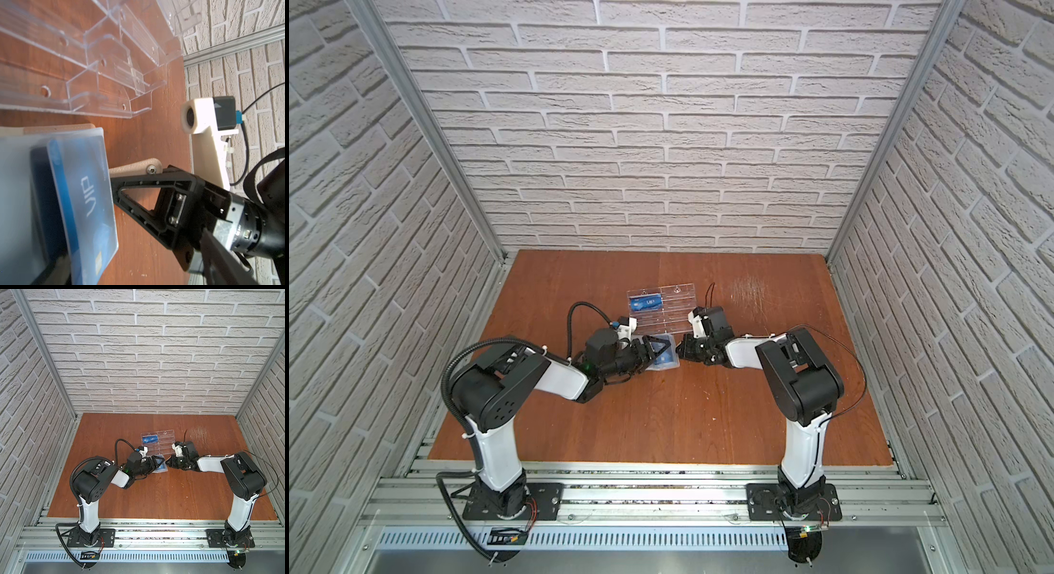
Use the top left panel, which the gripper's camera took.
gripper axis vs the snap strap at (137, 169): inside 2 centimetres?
Yes.
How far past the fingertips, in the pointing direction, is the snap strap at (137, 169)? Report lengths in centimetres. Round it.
7
